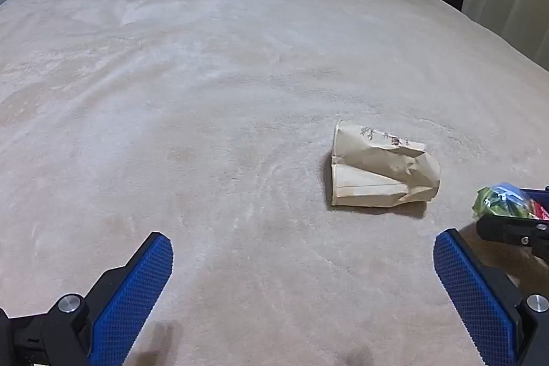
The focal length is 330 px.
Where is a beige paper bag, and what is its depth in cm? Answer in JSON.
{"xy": [378, 168], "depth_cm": 24.5}
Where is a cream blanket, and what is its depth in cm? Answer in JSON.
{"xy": [139, 92], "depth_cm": 29.1}
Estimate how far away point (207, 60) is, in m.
0.360
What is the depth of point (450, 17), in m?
0.901
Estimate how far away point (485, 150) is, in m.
0.339
